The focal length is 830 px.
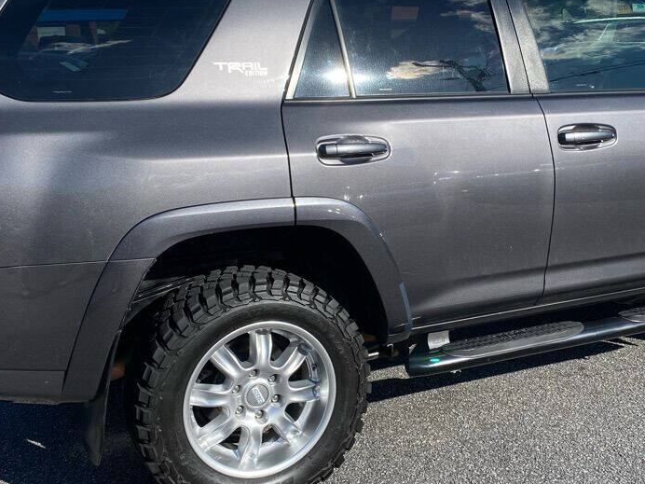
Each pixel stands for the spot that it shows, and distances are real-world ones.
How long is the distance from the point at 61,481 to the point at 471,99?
84.2 inches

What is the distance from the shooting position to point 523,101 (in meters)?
3.21

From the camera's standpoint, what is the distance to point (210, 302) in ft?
9.13

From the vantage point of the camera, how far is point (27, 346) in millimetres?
2687

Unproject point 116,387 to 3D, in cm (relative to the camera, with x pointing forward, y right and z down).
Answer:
(403, -97, 68)

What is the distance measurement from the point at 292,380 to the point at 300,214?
2.13ft

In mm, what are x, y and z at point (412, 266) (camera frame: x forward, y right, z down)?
(3038, 334, 89)

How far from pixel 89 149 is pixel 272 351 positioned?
95cm

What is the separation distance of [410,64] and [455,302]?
931 millimetres

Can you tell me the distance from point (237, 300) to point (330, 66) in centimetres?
90

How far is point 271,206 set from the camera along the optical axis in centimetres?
277

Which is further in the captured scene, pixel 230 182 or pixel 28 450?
pixel 28 450

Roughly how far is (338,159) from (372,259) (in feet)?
1.23

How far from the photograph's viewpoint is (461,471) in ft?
10.2

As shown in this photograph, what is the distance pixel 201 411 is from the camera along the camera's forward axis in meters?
3.01

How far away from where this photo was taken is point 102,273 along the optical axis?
2.65 metres

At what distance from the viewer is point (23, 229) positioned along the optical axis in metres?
2.57

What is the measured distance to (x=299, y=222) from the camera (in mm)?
2812

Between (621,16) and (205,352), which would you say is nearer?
(205,352)

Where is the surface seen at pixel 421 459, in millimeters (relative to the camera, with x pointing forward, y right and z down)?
(3235, 390, 848)
